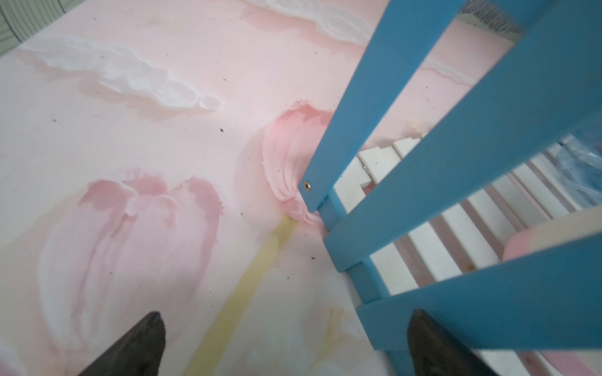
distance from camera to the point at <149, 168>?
154 mm
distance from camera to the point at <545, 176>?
223 mm
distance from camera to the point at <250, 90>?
210 mm
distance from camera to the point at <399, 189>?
93 mm
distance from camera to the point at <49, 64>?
171 mm
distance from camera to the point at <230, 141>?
179 mm
